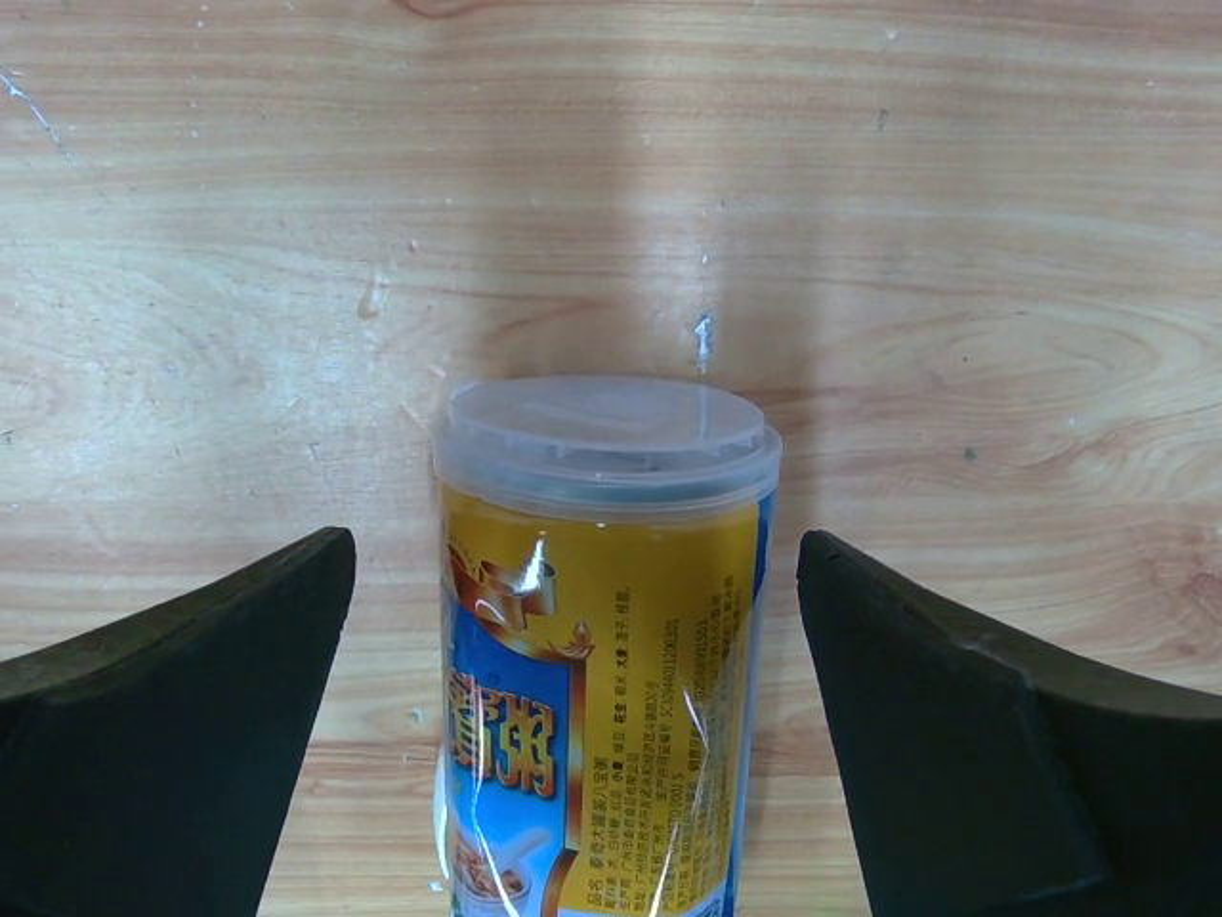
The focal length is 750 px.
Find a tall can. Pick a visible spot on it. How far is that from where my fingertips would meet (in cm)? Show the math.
Where the fingertips would meet: at (573, 551), depth: about 14.9 cm
Tall can: at (608, 497), depth: about 11.6 cm
Ahead = object depth - fingertip depth = 11.6 - 14.9 = -3.3 cm
Right of the fingertips: about 0.7 cm
Down from the fingertips: about -1.3 cm
Distance = sqrt(ahead^2 + right^2 + down^2) = sqrt((-3.3)^2 + 0.7^2 + (-1.3)^2) = 3.6 cm
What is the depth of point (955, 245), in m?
0.168
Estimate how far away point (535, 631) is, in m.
0.127
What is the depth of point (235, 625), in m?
0.103
